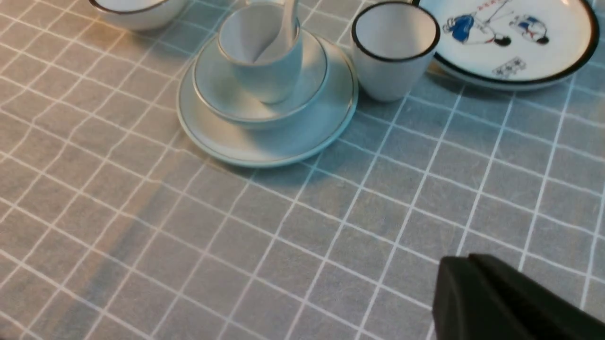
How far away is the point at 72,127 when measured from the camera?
0.442 meters

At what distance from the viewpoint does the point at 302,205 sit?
386 mm

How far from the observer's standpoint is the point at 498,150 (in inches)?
15.85

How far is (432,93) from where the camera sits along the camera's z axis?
17.26 inches

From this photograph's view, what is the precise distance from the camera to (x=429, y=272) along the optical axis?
351 millimetres

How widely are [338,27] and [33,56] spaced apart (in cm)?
35.2

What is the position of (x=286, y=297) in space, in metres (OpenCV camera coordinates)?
(-0.020, 0.097, 0.347)

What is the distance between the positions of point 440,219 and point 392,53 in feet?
0.538

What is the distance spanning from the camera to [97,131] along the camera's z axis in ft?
1.434

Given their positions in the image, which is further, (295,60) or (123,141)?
(123,141)

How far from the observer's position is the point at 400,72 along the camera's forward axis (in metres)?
0.378

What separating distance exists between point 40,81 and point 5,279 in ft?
0.735

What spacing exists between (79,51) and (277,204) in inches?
12.14

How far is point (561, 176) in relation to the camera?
1.267 ft

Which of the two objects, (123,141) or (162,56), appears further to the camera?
(162,56)

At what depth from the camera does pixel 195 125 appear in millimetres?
418

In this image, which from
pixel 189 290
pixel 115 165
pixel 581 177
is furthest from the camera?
pixel 115 165

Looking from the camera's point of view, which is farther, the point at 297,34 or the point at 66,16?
the point at 66,16

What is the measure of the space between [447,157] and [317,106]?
0.135 metres

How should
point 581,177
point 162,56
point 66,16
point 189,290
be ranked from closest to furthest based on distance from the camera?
point 189,290
point 581,177
point 162,56
point 66,16

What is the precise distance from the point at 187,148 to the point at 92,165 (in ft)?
0.302

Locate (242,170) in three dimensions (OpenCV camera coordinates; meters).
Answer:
(-0.065, -0.007, 0.406)

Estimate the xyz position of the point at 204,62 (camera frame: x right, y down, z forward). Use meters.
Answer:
(-0.103, -0.113, 0.420)
